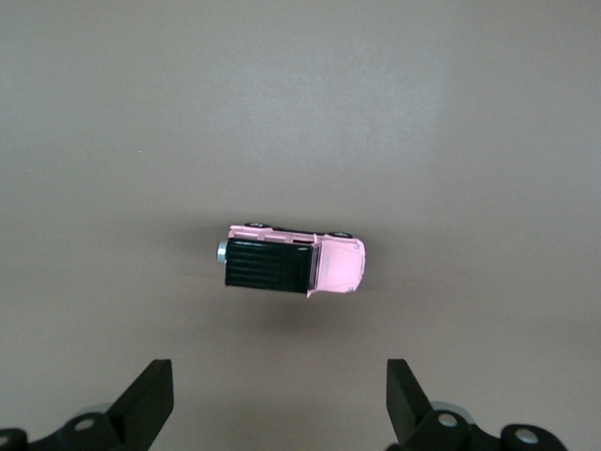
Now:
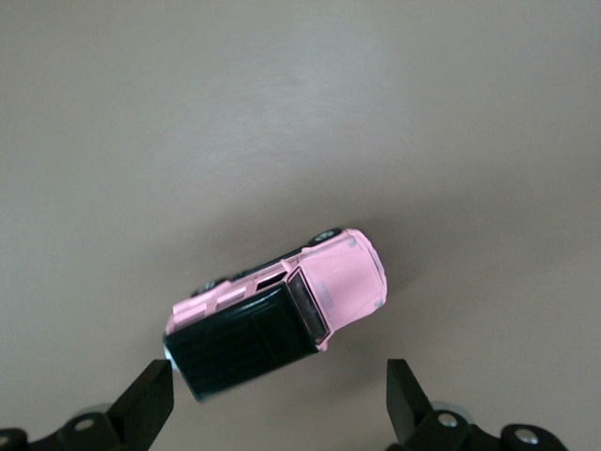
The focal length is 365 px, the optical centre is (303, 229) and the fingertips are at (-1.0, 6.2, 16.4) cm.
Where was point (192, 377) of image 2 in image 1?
[231, 269]
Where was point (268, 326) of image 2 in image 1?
[289, 265]
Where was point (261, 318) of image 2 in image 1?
[289, 258]
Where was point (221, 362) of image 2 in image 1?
[252, 270]
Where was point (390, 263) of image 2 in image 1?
[367, 270]
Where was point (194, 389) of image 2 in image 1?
[227, 276]
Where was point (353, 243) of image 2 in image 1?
[356, 248]
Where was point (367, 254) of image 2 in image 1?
[360, 257]
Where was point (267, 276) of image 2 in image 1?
[299, 238]
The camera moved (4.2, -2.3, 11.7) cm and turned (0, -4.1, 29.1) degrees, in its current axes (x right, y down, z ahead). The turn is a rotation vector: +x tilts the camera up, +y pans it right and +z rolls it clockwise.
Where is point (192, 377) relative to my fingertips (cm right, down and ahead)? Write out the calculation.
In image 1: (231, 269)
Lens distortion: small
Corrected for the turn = (231, 269) rotated by (0, 4.1, -29.1) degrees = (285, 292)
Parallax in x = 285 - 192 = 93 px
Pixels from centre = 285 - 303 = -18 px
Depth = (focal length × move right - pixels from centre × move ahead) / parallax = (365 × 4.2 - (-18) × 11.7) / 93 = (1533 - (-210.6)) / 93 = 1743.6 / 93 = 18.7 cm
Right of the camera = (x - centre x) × depth / focal length = (192 - 303) × 18.7 / 365 = -5.7 cm
Down from the camera = (y - centre y) × depth / focal length = (377 - 229) × 18.7 / 365 = 7.6 cm
Offset = (right, down, depth) - fingertips = (-5.7, 7.6, 18.7) - (-1.0, 6.2, 16.4) = (-4.7, 1.4, 2.3) cm
Would closing now pinch that exact spot? no
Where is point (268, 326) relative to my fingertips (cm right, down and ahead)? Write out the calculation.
In image 1: (289, 265)
Lens distortion: small
Corrected for the turn = (289, 265) rotated by (0, 4.1, -29.1) degrees = (333, 261)
Parallax in x = 333 - 268 = 65 px
Pixels from centre = 333 - 303 = 30 px
Depth = (focal length × move right - pixels from centre × move ahead) / parallax = (365 × 4.2 - 30 × 11.7) / 65 = (1533 - 351) / 65 = 1182 / 65 = 18.2 cm
Right of the camera = (x - centre x) × depth / focal length = (268 - 303) × 18.2 / 365 = -1.7 cm
Down from the camera = (y - centre y) × depth / focal length = (326 - 229) × 18.2 / 365 = 4.8 cm
Offset = (right, down, depth) - fingertips = (-1.7, 4.8, 18.2) - (-1.0, 6.2, 16.4) = (-0.7, -1.4, 1.8) cm
Would closing now pinch that exact spot? no
